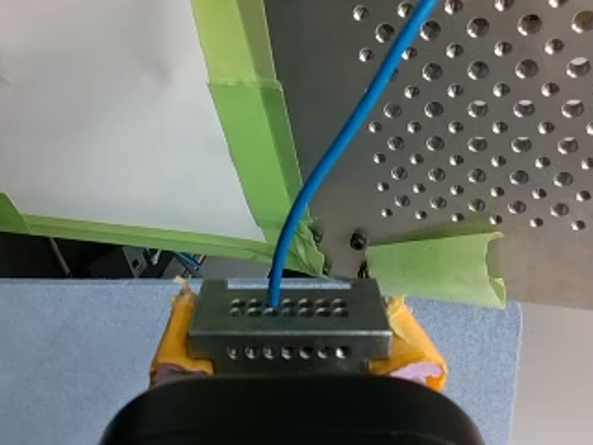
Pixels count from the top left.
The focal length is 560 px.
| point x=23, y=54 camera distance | 14.1 inches |
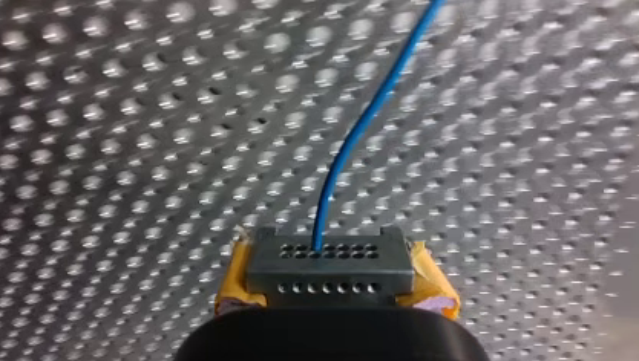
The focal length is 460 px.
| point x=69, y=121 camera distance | 9.5 inches |
